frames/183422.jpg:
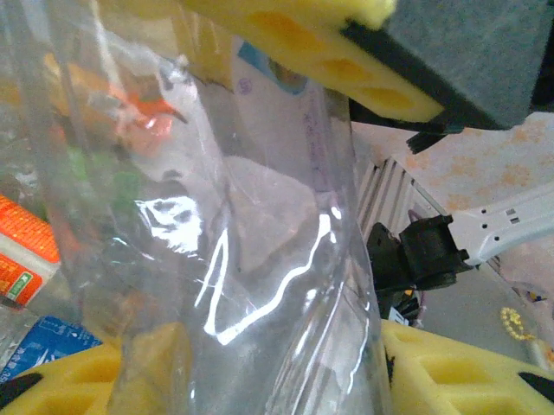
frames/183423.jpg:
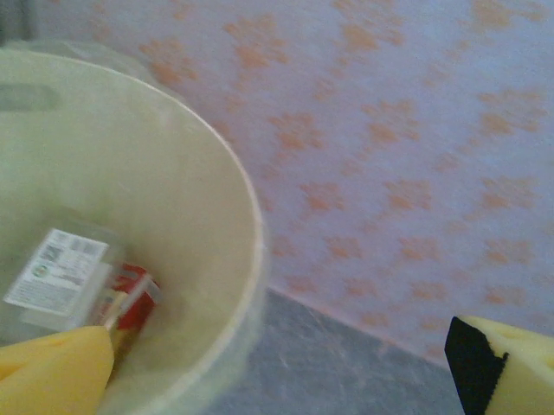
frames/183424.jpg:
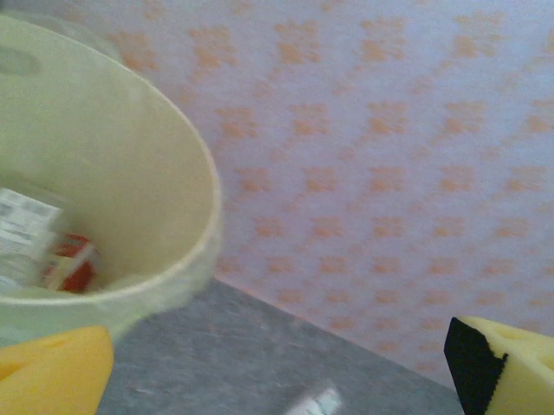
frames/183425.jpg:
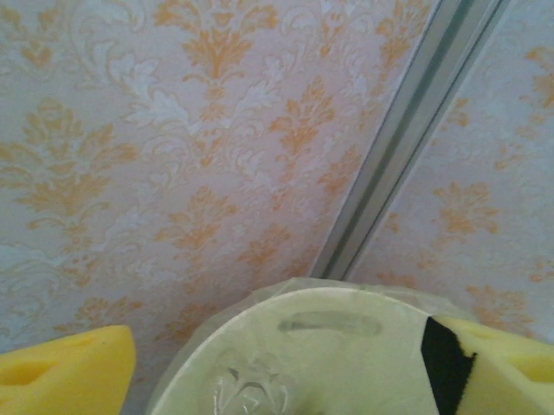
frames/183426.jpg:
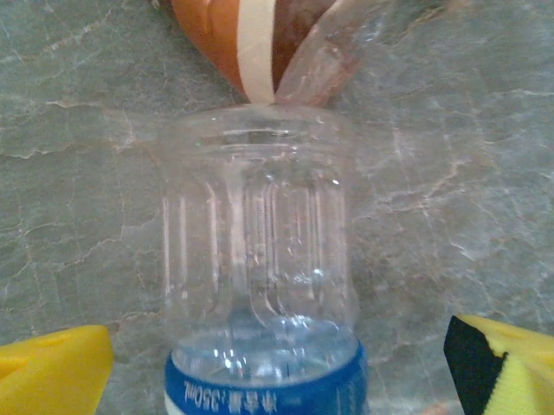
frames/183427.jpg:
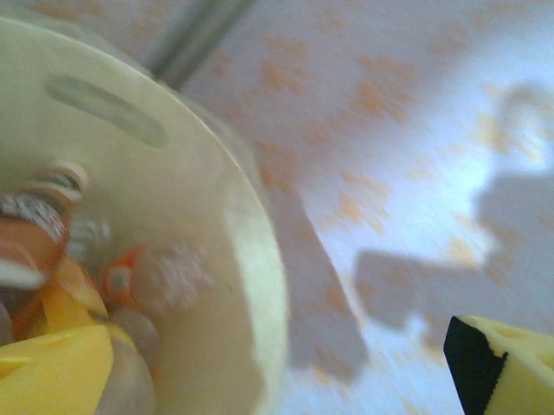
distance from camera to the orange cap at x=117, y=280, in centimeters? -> 27 cm.
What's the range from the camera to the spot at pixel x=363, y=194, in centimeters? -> 30 cm.
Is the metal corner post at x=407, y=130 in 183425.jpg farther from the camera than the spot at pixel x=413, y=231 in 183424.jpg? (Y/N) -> N.
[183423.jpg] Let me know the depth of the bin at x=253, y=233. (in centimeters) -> 24 cm.
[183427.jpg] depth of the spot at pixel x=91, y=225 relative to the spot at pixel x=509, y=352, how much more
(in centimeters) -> 23 cm.
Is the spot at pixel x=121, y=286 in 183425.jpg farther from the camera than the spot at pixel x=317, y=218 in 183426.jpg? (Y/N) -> Y.
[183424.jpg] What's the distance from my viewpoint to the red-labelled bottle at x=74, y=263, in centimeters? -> 42 cm.
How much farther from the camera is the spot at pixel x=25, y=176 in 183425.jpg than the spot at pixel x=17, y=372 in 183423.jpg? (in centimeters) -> 6 cm.
